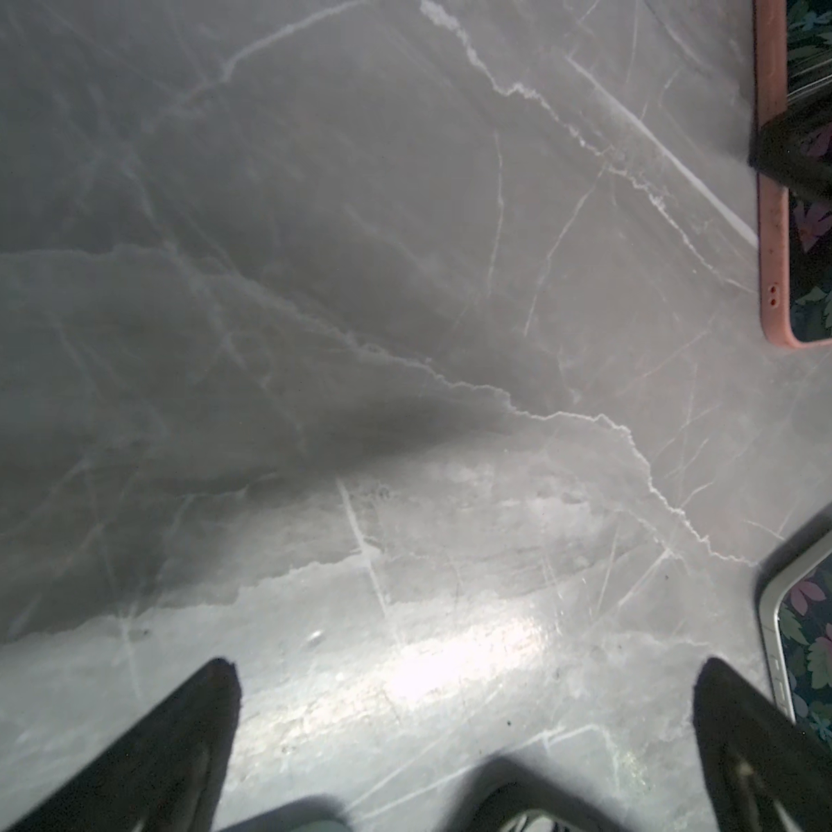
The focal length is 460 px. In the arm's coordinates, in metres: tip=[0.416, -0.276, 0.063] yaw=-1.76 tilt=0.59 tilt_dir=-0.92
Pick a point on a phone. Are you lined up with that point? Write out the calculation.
Phone: at (821, 622)
Spot straight below the gripper: (398, 599)
Gap right in the picture ≈ 0.193 m
Gap up in the picture ≈ -0.038 m
Picture right, in the arm's axes = (cos(yaw), sin(yaw)) = (cos(-1.76), sin(-1.76)) = (-0.188, -0.982)
Picture up, in the arm's axes = (-sin(yaw), cos(yaw)) = (0.982, -0.188)
Move = gap right · picture right + gap up · picture up = 0.193 · (-0.188, -0.982) + (-0.038) · (0.982, -0.188) = (-0.074, -0.182) m
Target = tip + move = (0.416, -0.276) + (-0.074, -0.182) = (0.342, -0.458) m
Distance to move = √((-0.074)² + (-0.182)²) = 0.196 m
Lined up (within 0.02 m)? 0.196 ≥ 0.02, so no
